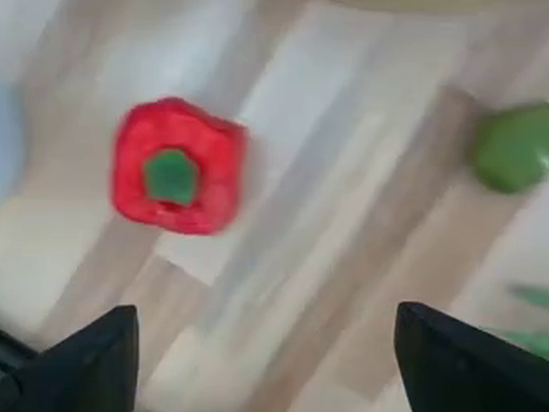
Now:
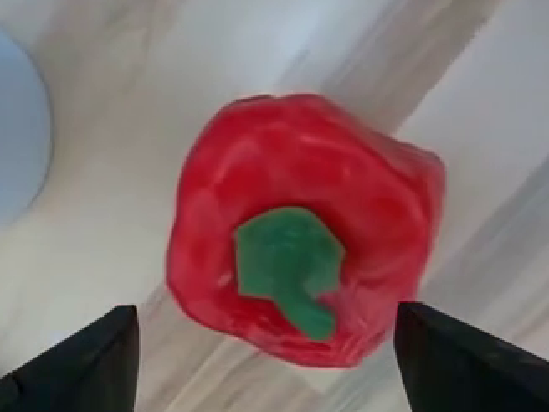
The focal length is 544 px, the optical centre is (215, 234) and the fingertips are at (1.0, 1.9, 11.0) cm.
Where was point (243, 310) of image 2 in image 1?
[153, 206]
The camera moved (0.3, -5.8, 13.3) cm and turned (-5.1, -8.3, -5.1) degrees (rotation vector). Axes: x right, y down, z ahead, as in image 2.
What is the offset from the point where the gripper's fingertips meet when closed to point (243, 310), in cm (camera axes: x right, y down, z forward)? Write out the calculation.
In image 1: (153, 206)
Lens distortion: small
Corrected for the turn = (153, 206) rotated by (5.1, 8.3, 5.1) degrees = (237, 155)
Disparity in y = 155 - 310 = -155 px
Pixels from centre = 155 - 234 = -79 px
Depth = (focal length * move down - pixels from centre * move ahead) / disparity = (544 * (-5.8) - (-79) * 13.3) / (-155) = (-3155.2 - (-1050.7)) / (-155) = -2104.5 / (-155) = 13.6 cm
Right of the camera = (x - centre x) * depth / focal length = (243 - 215) * 13.6 / 544 = 0.7 cm
Down from the camera = (y - centre y) * depth / focal length = (310 - 234) * 13.6 / 544 = 1.9 cm
From the fingertips = (right, down, depth) - fingertips = (0.7, 1.9, 13.6) - (1.0, 1.9, 11.0) = (-0.3, 0.0, 2.6) cm
Between the fingers? no
